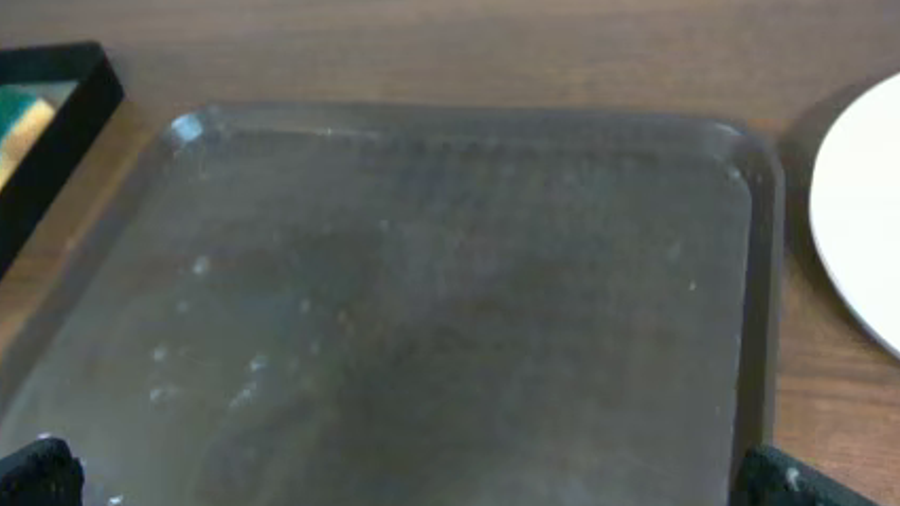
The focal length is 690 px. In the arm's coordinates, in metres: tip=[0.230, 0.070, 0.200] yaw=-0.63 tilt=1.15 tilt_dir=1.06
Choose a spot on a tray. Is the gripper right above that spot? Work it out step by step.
Tray: at (430, 335)
Spot straight below the gripper: below the picture
Gap right in the picture ~ -0.043 m
Gap up in the picture ~ 0.151 m
Picture right, in the arm's axes = (cos(yaw), sin(yaw)) = (cos(-0.63), sin(-0.63)) = (0.808, -0.589)
Picture up, in the arm's axes = (-sin(yaw), cos(yaw)) = (0.589, 0.808)
Move = gap right * picture right + gap up * picture up = -0.043 * (0.808, -0.589) + 0.151 * (0.589, 0.808) = (0.054, 0.147) m
Goal = tip + move = (0.230, 0.070) + (0.054, 0.147) = (0.284, 0.217) m
Length of the move = sqrt(0.054**2 + 0.147**2) = 0.157 m
Lined up (within 0.02 m)? 0.157 >= 0.02, so no
